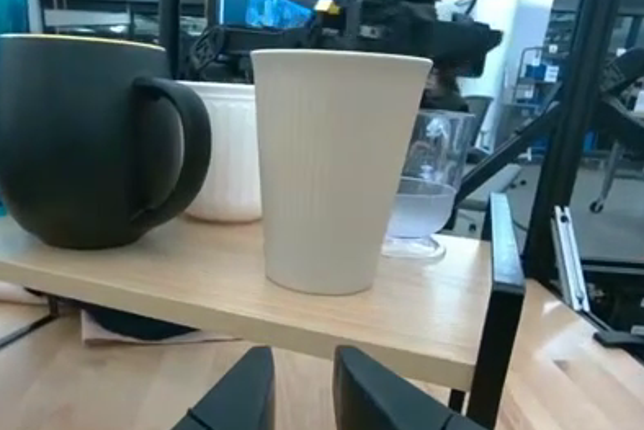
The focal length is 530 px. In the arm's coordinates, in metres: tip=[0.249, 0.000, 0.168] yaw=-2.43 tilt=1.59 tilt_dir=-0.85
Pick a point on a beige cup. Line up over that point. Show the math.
Beige cup: pixel (342, 169)
Spot straight below the gripper: below the picture
Gap right in the picture ≈ 0.024 m
Gap up in the picture ≈ 0.132 m
Picture right, in the arm's axes = (cos(yaw), sin(yaw)) = (cos(-2.43), sin(-2.43)) = (-0.757, -0.653)
Picture up, in the arm's axes = (-sin(yaw), cos(yaw)) = (0.653, -0.757)
Move = gap right × picture right + gap up × picture up = 0.024 × (-0.757, -0.653) + 0.132 × (0.653, -0.757) = (0.068, -0.116) m
Goal = tip + move = (0.249, 0.000) + (0.068, -0.116) = (0.317, -0.116) m
Length of the move = √(0.068² + (-0.116)²) = 0.134 m
Lined up before the move (within 0.02 m)? 0.134 ≥ 0.02, so no
